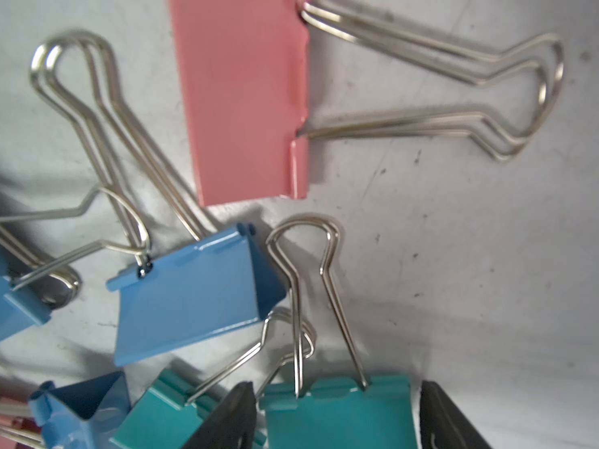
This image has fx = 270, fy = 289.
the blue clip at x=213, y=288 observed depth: 7.5 cm
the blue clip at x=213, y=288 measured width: 2.6 cm
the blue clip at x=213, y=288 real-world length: 5.0 cm
